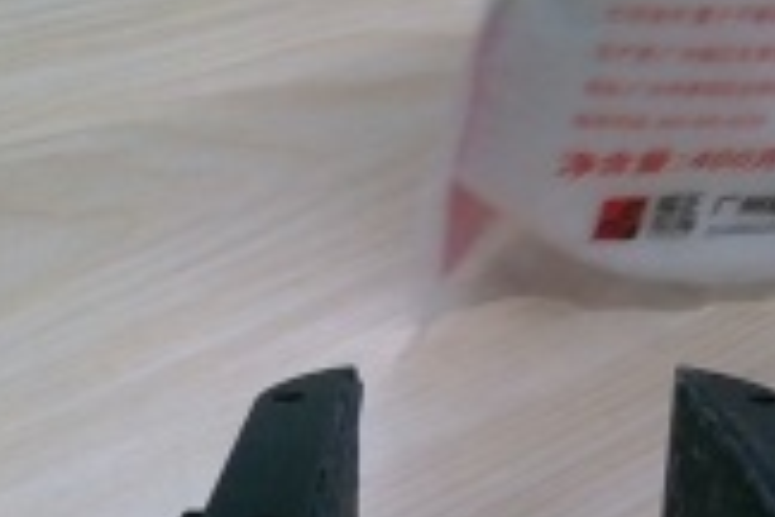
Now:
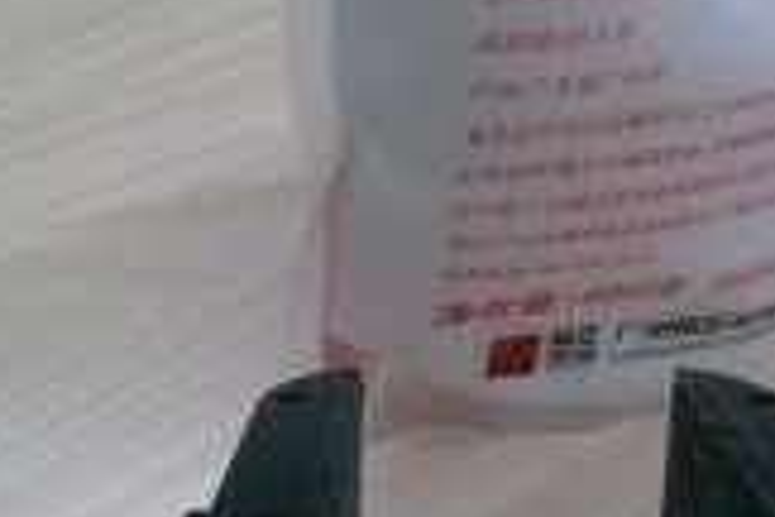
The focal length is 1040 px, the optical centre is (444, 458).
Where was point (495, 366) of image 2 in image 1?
[602, 227]
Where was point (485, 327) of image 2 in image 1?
[601, 184]
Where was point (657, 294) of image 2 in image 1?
[760, 164]
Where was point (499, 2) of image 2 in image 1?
out of view
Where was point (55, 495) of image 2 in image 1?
[184, 327]
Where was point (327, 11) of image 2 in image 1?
out of view
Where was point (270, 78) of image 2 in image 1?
out of view
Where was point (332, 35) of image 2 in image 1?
out of view
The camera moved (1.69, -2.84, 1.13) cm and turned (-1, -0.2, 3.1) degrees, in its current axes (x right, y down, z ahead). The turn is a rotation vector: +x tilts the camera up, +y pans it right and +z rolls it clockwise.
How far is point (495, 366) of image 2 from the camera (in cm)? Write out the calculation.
In image 1: (602, 227)
Lens distortion: small
With the camera's turn undone = (602, 227) rotated by (1, 0.2, -3.1) degrees = (593, 199)
Shift in y = 199 - 366 = -167 px
Pixels from centre = 199 - 458 = -259 px
Depth = (focal length × move down - pixels from centre × move ahead) / shift = (1040 × (-2.84) - (-259) × 1.13) / (-167) = (-2953.6 - (-292.67)) / (-167) = -2660.93 / (-167) = 15.9 cm
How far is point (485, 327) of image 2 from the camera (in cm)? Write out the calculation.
In image 1: (601, 184)
Lens distortion: small
With the camera's turn undone = (601, 184) rotated by (1, 0.2, -3.1) degrees = (590, 156)
Shift in y = 156 - 327 = -171 px
Pixels from centre = 156 - 458 = -302 px
Depth = (focal length × move down - pixels from centre × move ahead) / shift = (1040 × (-2.84) - (-302) × 1.13) / (-171) = (-2953.6 - (-341.26)) / (-171) = -2612.34 / (-171) = 15.3 cm
